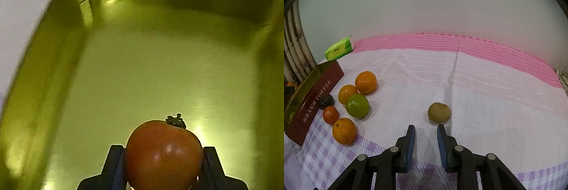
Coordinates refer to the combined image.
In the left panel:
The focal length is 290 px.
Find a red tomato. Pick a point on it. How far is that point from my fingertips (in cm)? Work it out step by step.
Where the fingertips would meet: at (160, 154), depth ≈ 13.1 cm
Red tomato: at (162, 162), depth ≈ 10.2 cm
Ahead = object depth - fingertip depth = 10.2 - 13.1 = -2.9 cm
Right of the fingertips ≈ 0.1 cm
Down from the fingertips ≈ -0.4 cm
Distance = √(ahead² + right² + down²) = √((-2.9)² + 0.1² + (-0.4)²) = 2.9 cm
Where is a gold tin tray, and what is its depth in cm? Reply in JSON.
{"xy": [85, 52], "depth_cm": 22.5}
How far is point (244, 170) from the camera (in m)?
0.188
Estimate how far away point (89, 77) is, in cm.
21.6
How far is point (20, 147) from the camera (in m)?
0.172
